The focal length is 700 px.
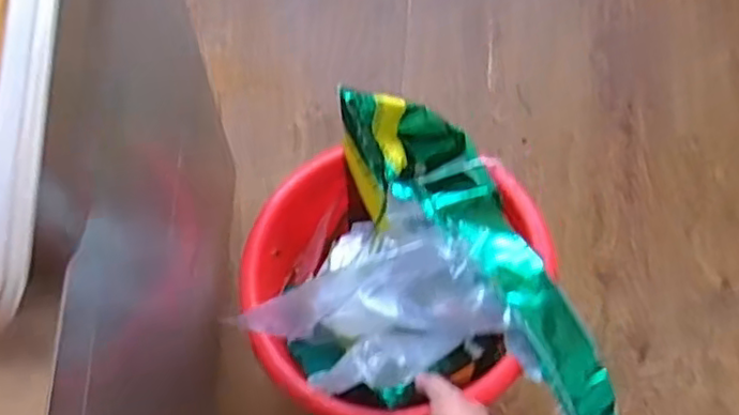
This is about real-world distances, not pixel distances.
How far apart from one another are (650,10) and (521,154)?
34.9cm

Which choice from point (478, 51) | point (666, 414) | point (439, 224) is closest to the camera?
point (439, 224)

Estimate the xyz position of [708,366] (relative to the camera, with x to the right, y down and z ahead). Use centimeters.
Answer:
(51.0, 24.3, 111.3)

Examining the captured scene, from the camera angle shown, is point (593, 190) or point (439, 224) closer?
point (439, 224)

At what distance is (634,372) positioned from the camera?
110.9 cm

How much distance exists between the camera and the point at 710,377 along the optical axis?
3.646ft

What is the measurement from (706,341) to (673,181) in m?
0.256

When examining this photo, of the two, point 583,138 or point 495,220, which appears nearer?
point 495,220

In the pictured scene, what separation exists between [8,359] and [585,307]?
0.985m

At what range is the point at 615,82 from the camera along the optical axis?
4.017 feet

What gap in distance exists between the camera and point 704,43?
1277 millimetres

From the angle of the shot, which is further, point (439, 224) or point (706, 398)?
point (706, 398)

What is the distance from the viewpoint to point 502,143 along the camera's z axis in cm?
119.0

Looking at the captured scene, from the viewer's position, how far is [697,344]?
1.122 meters

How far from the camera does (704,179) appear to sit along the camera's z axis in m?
1.187

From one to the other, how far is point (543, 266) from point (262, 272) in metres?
0.336

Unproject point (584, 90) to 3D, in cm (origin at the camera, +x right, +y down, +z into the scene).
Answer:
(35.0, -19.1, 121.4)

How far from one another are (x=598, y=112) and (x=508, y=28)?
20.6cm

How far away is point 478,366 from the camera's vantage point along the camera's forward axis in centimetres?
77.1

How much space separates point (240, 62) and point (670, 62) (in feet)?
2.370

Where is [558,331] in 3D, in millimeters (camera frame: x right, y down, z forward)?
(190, 127, 732)

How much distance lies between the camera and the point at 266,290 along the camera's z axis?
2.869 feet

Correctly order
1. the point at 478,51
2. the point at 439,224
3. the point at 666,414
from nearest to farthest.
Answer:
the point at 439,224, the point at 666,414, the point at 478,51
